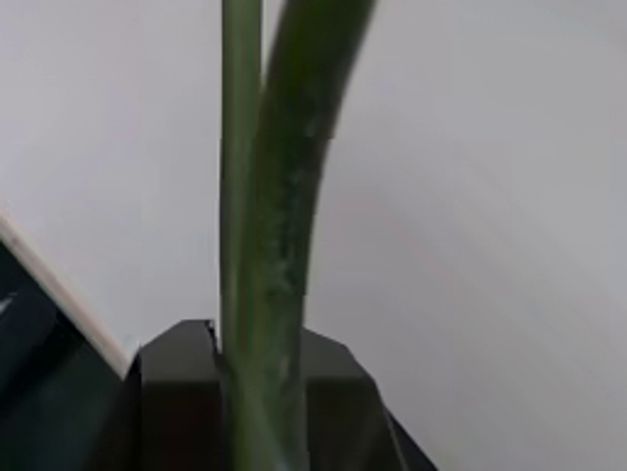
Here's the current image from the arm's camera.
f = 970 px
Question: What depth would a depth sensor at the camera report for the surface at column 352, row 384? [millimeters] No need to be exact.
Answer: 73 millimetres

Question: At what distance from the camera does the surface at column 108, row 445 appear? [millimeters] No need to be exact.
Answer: 70 millimetres

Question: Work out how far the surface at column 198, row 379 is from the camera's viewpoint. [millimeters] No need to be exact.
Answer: 74 millimetres

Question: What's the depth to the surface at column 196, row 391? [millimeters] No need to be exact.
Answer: 73 millimetres

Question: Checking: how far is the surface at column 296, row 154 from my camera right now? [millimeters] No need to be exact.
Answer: 59 millimetres

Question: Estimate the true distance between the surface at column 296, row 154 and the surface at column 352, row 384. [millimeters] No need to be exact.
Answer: 21 millimetres

